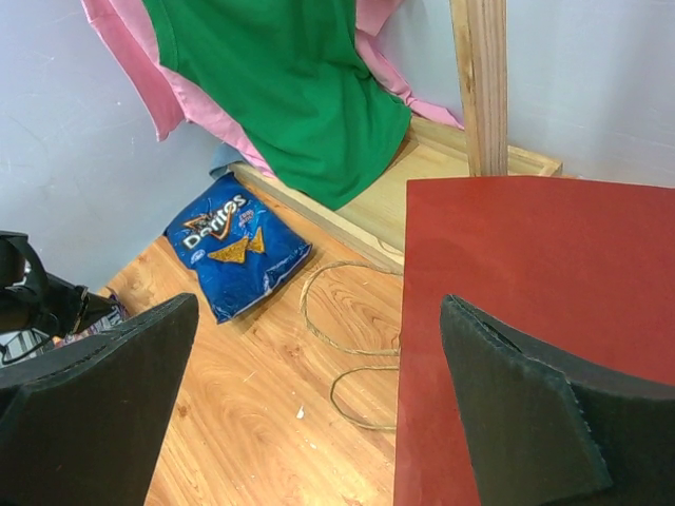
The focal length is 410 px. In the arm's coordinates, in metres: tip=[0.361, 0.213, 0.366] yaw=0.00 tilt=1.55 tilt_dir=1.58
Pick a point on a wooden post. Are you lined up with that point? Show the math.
Wooden post: at (479, 20)
Spot straight below the gripper: (400, 431)
Error right in the picture ≈ 0.110 m
Error up in the picture ≈ 0.250 m
Picture right, in the arm's axes = (cos(yaw), sin(yaw)) = (cos(0.00), sin(0.00)) = (1.000, 0.000)
Picture up, in the arm's axes = (-sin(yaw), cos(yaw)) = (0.000, 1.000)
Move = error right × picture right + error up × picture up = 0.110 × (1.000, 0.000) + 0.250 × (0.000, 1.000) = (0.110, 0.250) m
Goal = tip + move = (0.361, 0.213) + (0.110, 0.250) = (0.471, 0.463) m
Distance to move = √(0.110² + 0.250²) = 0.273 m
Lined up (within 0.02 m)? 0.273 ≥ 0.02, so no
